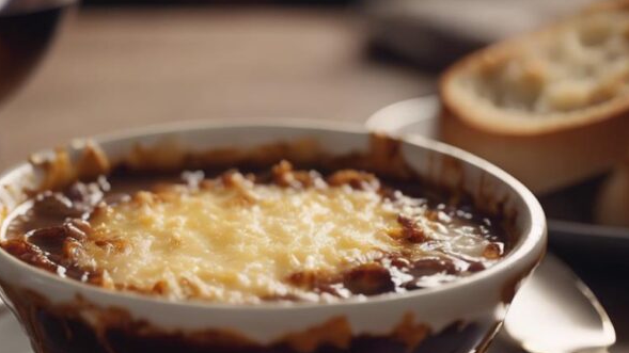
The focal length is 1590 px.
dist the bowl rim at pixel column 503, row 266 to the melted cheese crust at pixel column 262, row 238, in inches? 2.3
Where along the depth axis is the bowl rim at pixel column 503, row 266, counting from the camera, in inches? 12.8
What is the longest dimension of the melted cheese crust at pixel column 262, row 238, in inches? 3.6
